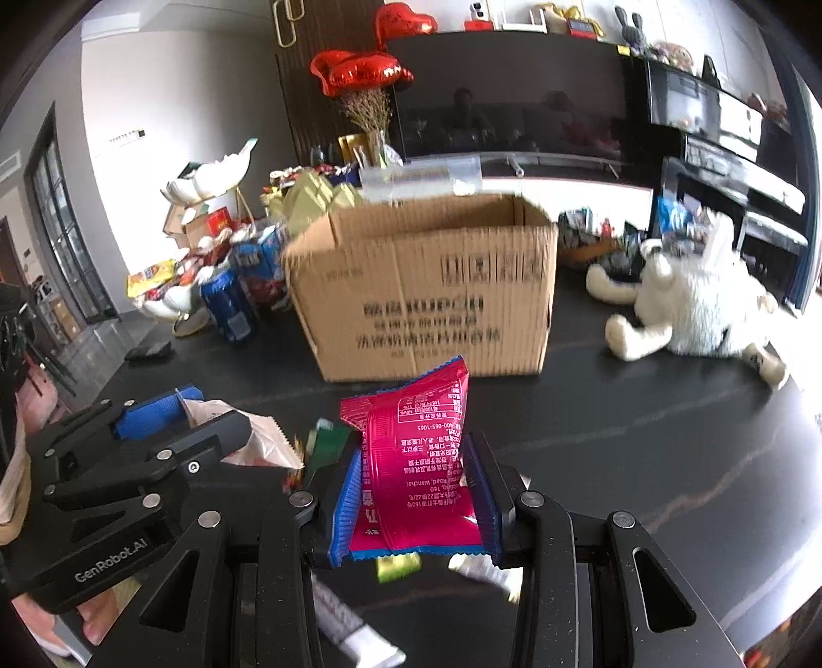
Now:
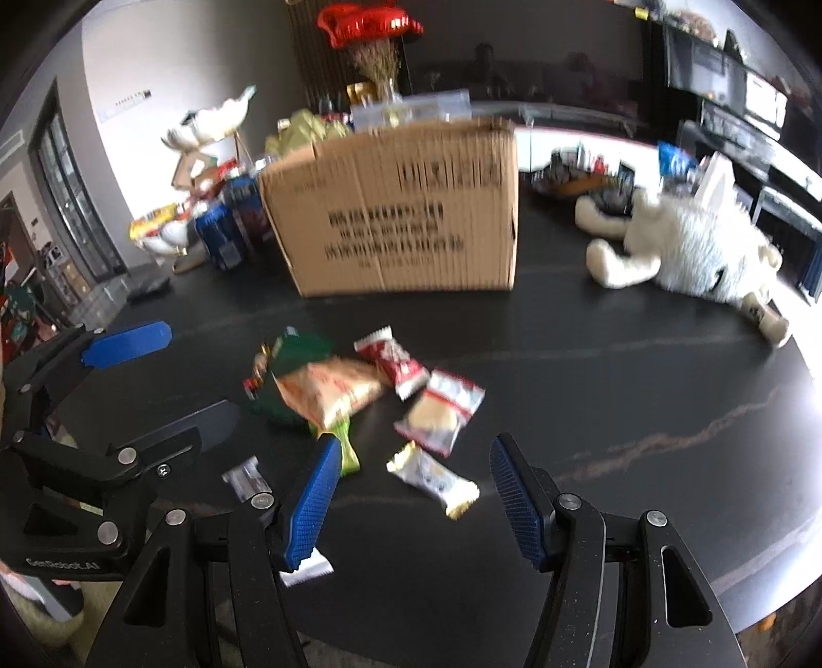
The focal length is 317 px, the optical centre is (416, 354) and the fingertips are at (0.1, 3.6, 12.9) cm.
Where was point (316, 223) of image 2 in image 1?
[348, 312]
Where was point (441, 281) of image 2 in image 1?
[474, 369]
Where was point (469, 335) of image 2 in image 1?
[508, 423]
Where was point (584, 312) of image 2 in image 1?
[605, 387]
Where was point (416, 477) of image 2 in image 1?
[479, 571]
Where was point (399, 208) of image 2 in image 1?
[439, 302]
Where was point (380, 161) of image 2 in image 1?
[423, 253]
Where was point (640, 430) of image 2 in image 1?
[667, 494]
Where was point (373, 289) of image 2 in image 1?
[404, 377]
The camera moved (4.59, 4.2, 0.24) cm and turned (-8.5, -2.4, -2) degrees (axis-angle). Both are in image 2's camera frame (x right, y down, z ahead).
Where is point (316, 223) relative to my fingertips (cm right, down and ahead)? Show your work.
In image 1: (348, 312)
Lens distortion: too large to triangulate
Depth by eye ≈ 26.4 cm
Right of the camera ≈ -9.2 cm
Down from the camera ≈ -12.0 cm
From the fingertips = (right, down, depth) - fingertips = (-9.2, -12.0, 26.4) - (0.1, 3.6, 12.9) = (-9.3, -15.6, 13.5) cm
Between the fingers? no
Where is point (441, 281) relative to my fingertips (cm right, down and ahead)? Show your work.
In image 1: (474, 369)
Lens distortion: small
With the camera's turn undone = (474, 369) rotated by (8.5, 2.4, 2) degrees = (488, 324)
Disparity in x = 488 - 441 = 47 px
Pixels from centre = 488 - 416 = 72 px
Depth = (focal length × move right - pixels from centre × move ahead) / disparity = (317 × 4.59 - 72 × 0.24) / 47 = (1455.03 - 17.28) / 47 = 1437.75 / 47 = 30.6 cm
Right of the camera = (x - centre x) × depth / focal length = (441 - 416) × 30.6 / 317 = 2.4 cm
Down from the camera = (y - centre y) × depth / focal length = (281 - 354) × 30.6 / 317 = -7.0 cm
From the fingertips = (right, down, depth) - fingertips = (2.4, -7.0, 30.6) - (0.1, 3.6, 12.9) = (2.3, -10.6, 17.7) cm
Between the fingers? no
